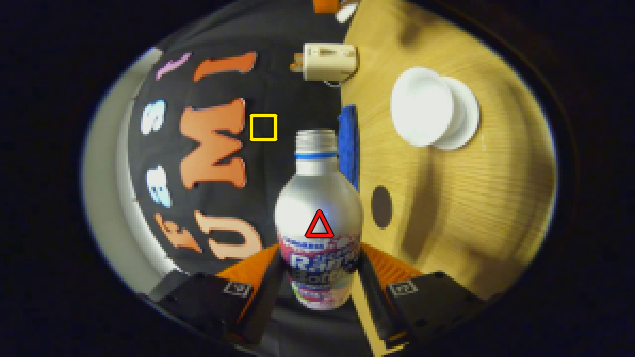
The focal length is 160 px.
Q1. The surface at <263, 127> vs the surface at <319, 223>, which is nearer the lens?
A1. Going with the surface at <319, 223>.

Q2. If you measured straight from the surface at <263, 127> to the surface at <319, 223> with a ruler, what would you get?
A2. 0.528 m

